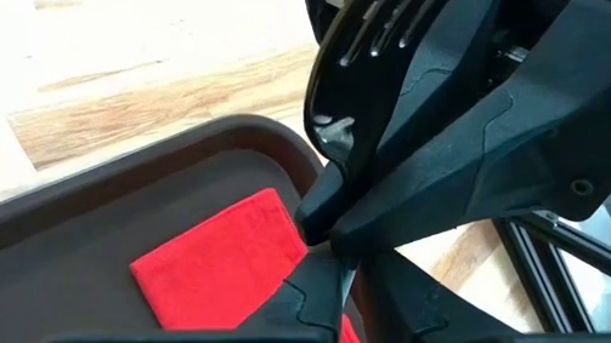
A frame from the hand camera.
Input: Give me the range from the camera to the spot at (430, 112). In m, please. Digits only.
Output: 0.107
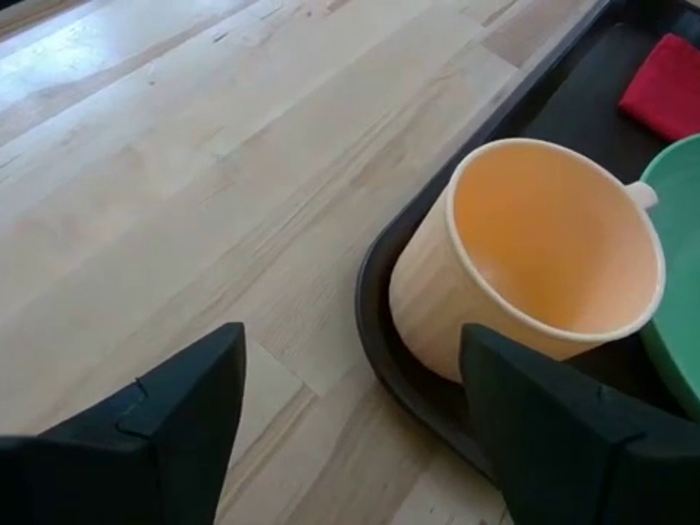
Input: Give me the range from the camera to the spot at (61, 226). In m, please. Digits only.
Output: 0.233
